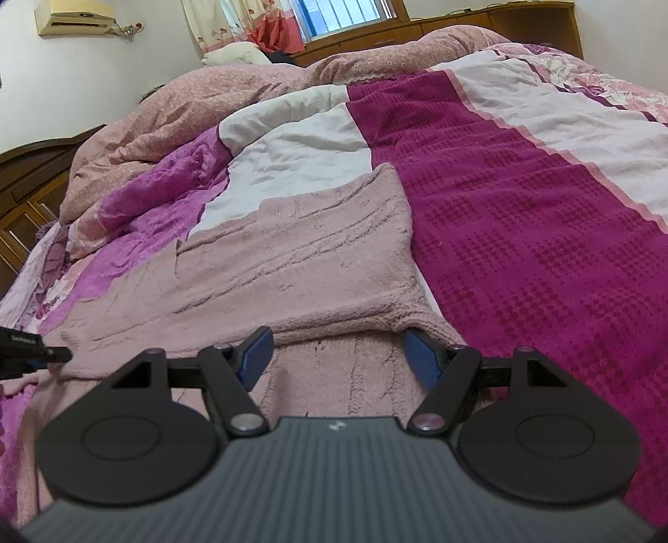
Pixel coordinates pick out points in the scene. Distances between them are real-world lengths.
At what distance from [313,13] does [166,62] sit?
1389mm

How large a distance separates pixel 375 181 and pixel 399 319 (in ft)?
0.545

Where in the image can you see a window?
[346, 16]

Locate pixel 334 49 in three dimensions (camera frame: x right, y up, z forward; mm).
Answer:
(-36, 1515, 1880)

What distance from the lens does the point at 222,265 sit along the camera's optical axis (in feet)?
0.935

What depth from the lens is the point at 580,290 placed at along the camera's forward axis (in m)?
0.132

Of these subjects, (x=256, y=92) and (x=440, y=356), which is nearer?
(x=440, y=356)

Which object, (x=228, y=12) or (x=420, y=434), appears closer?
(x=420, y=434)

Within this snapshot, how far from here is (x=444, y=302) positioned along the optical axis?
17.8 cm

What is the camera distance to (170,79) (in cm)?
214.6

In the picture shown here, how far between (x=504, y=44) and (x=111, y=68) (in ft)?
8.883

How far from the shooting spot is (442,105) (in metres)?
0.421

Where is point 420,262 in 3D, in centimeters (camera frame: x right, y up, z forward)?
(5.7, -0.3, 21.2)

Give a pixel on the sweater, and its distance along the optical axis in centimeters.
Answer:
(292, 259), 24.8 centimeters

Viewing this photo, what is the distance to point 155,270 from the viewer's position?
362 millimetres

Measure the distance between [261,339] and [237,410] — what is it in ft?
0.188

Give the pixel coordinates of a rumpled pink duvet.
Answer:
(175, 109)

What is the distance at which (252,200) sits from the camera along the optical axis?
1.386 feet

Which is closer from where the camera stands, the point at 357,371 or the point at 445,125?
the point at 357,371

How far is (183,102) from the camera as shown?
0.725 metres
